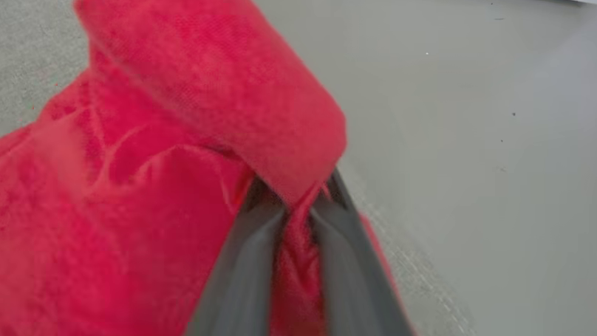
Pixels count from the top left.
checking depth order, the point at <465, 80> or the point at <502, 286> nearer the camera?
It's the point at <502, 286>.

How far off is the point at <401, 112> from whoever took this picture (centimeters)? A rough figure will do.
Maybe 56 cm.

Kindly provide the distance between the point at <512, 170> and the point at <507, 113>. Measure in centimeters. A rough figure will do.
About 10 cm, straight-line.

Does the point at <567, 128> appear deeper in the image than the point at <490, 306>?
yes

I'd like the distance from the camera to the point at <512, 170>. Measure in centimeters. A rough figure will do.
Roughly 55 cm from the viewpoint.

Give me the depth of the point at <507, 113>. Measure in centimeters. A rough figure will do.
58 cm.

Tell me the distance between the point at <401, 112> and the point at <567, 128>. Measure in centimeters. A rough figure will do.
~28 cm

